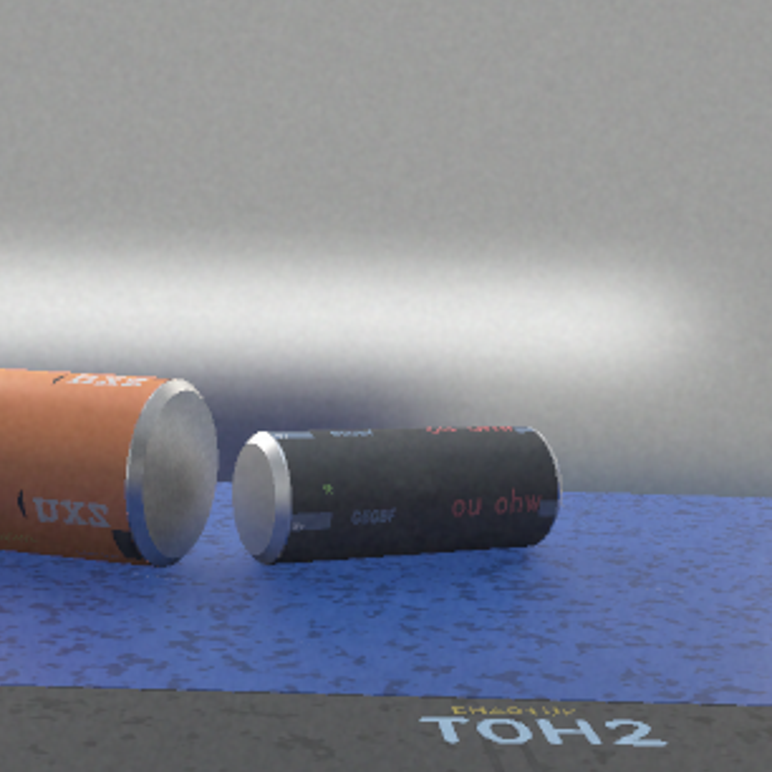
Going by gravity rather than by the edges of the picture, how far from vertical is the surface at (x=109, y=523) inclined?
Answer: 26°.
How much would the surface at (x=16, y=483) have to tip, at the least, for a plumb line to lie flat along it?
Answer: 5°.
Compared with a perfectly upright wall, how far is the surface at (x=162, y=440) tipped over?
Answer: 1°.
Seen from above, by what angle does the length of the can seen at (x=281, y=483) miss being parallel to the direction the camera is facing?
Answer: 62°.
